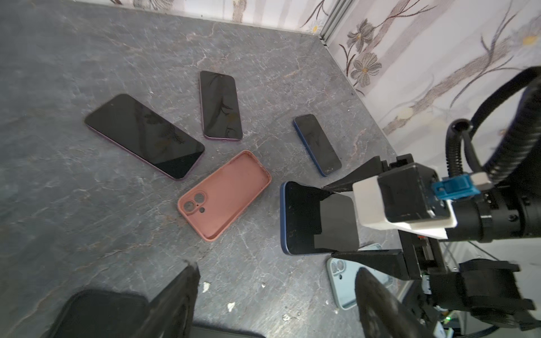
If this photo were printed on thin paper and held up to a light, would the small blue phone at (317, 144) look to the right or left of the big purple phone at (142, 135) when seen from the back? left
For someone opposite the camera, to bring the small purple phone at (220, 104) closer to the small blue phone at (317, 144), should I say move it to your right or left? left
If the gripper sweeps from the far left of the camera view to the far right, does it pass the small purple phone at (220, 104) before or after passing its current position? before
Which border of the image, left or right, is nearer to the big purple phone at (142, 135)? left
